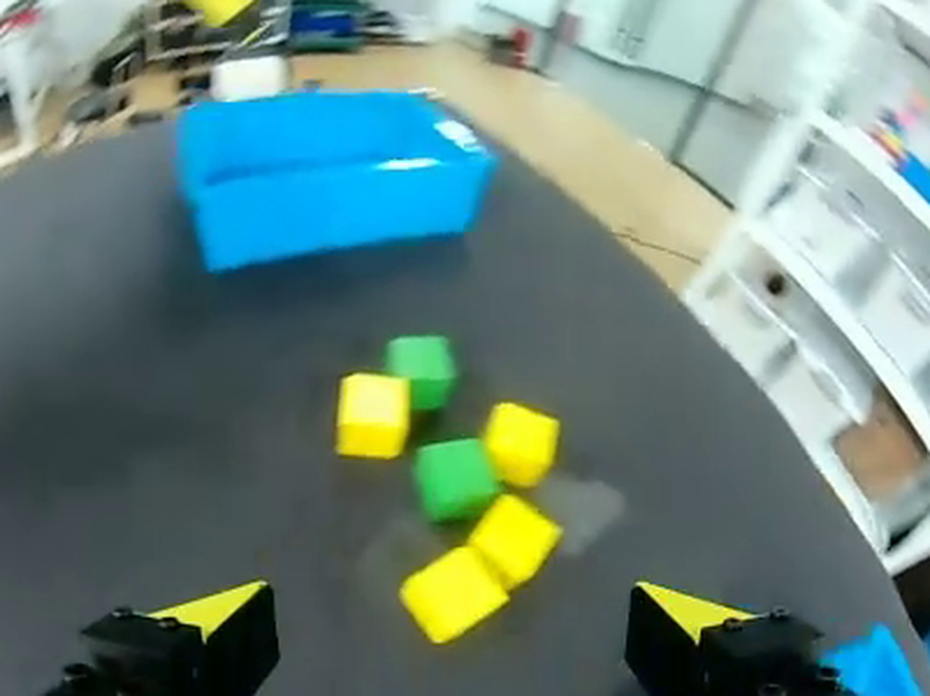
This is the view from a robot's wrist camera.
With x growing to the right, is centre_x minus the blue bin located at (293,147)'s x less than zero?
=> No.
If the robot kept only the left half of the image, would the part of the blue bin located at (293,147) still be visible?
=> Yes.
